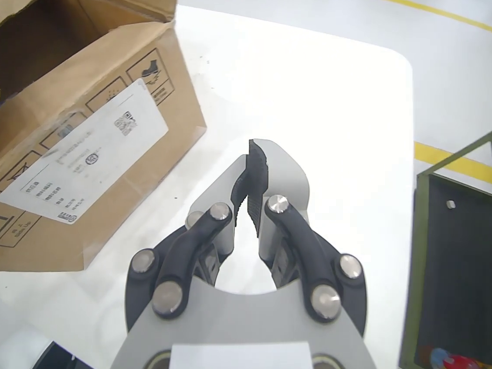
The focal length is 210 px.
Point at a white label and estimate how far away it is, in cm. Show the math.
Position in the image: (64, 182)
Edges: (31, 212), (154, 104)
Size in pixels = sqrt((154 - 31)^2 + (212 - 104)^2) = 164 px
Actual size: about 13.2 cm
Distance = focal length * actual size / size in pixels = 210 * 13.2 / 164 = 16.9 cm
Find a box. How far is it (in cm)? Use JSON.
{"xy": [62, 53], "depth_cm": 31.2}
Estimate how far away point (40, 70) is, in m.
0.299
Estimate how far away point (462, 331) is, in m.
0.547
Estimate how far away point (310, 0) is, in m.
1.551
